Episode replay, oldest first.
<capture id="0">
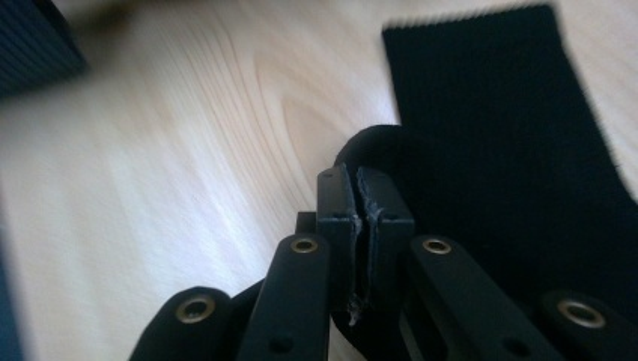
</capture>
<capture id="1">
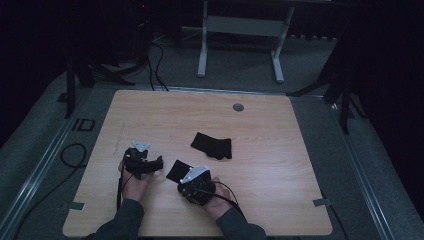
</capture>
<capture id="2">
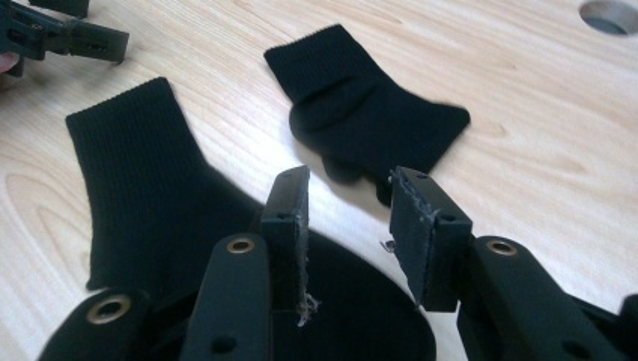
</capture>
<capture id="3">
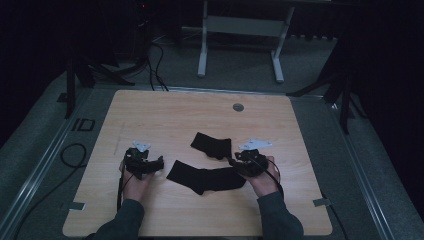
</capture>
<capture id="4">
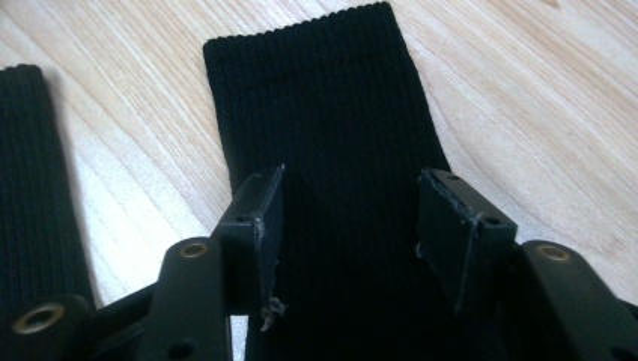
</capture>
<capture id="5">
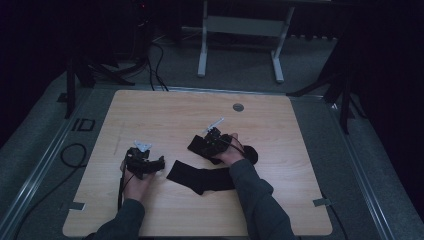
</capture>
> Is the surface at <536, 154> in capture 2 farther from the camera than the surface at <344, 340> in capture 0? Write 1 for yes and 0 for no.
1
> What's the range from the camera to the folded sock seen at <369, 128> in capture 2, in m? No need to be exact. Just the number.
0.21
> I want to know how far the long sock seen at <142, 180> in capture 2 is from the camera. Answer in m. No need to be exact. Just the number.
0.21
